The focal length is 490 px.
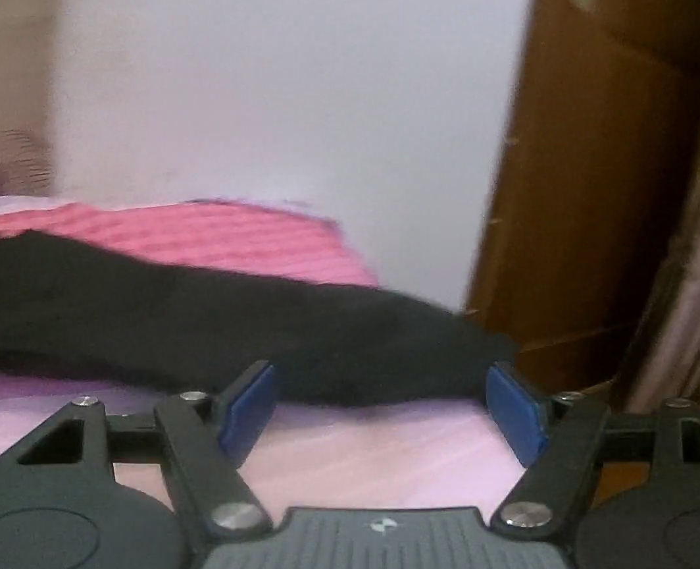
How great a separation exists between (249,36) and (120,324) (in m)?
0.380

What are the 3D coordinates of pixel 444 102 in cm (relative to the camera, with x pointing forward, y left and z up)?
(62.2, -12.6, 24.5)

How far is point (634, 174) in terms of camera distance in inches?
32.63

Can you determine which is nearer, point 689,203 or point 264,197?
point 264,197

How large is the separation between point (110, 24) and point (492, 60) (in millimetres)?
499

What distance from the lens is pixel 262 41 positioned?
19.60 inches

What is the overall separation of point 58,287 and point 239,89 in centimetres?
33.6

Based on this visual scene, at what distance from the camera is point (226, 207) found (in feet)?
1.718

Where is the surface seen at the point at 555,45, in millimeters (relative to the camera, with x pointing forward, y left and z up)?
(628, -305, 358)

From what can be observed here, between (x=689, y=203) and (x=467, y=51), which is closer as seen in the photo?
(x=467, y=51)

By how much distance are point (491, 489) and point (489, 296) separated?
0.595 meters

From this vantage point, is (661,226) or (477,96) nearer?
(477,96)

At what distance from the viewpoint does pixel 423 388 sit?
0.911 feet

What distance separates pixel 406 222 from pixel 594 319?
573mm

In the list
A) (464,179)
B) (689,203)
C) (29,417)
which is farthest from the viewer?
(689,203)

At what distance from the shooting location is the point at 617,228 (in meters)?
0.878

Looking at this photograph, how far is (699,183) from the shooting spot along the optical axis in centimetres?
77.7

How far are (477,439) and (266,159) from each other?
426 mm

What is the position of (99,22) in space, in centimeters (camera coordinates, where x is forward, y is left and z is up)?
(41.7, 27.2, 27.0)

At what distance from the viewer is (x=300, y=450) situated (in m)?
0.238

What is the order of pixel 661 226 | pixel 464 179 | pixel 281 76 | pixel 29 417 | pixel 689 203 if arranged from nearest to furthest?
1. pixel 29 417
2. pixel 281 76
3. pixel 464 179
4. pixel 689 203
5. pixel 661 226

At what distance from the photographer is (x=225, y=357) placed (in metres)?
0.252

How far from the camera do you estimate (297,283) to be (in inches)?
13.95
